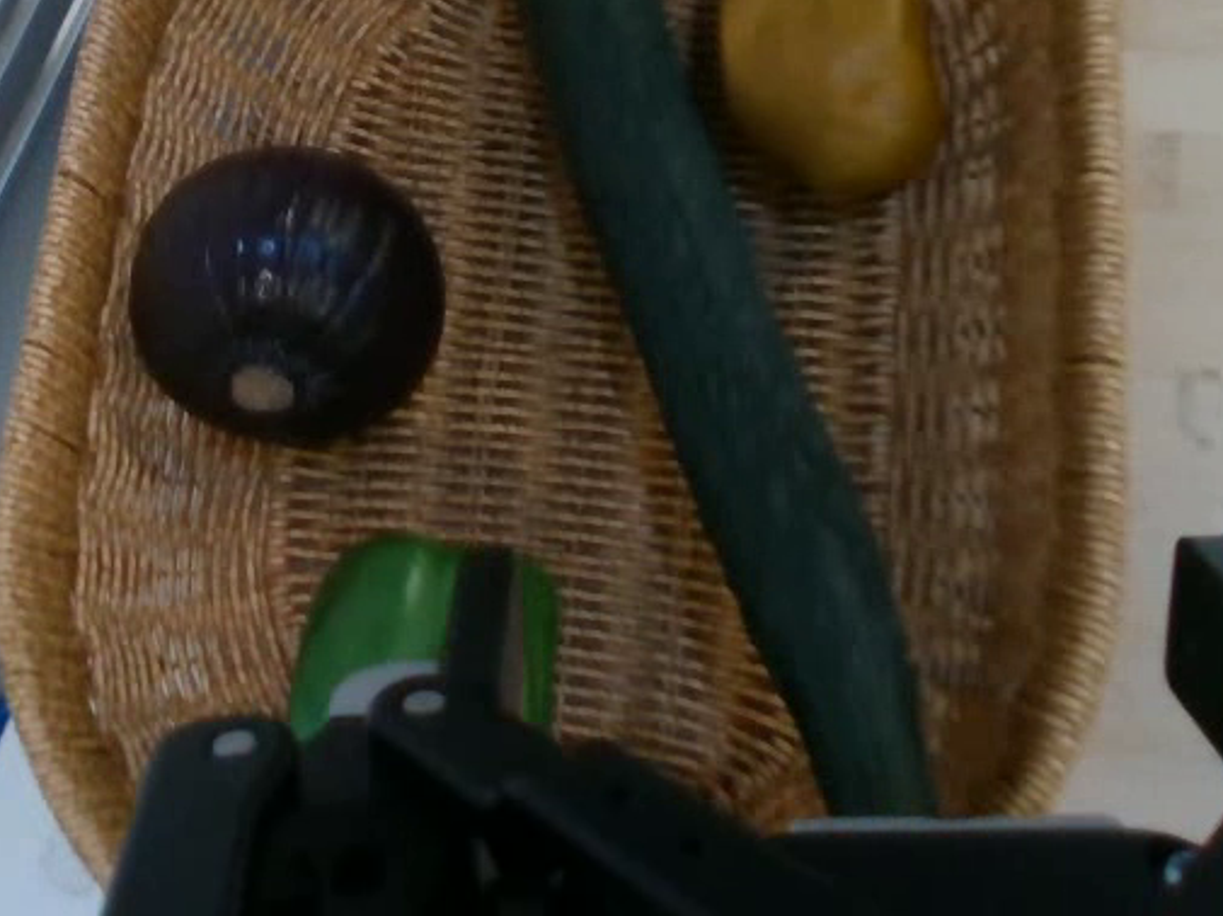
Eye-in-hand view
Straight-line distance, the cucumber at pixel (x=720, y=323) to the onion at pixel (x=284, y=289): 0.106 metres.
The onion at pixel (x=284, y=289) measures 0.077 metres across.
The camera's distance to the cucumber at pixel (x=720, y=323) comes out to 0.357 metres.
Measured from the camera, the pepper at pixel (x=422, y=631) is 0.334 metres away.
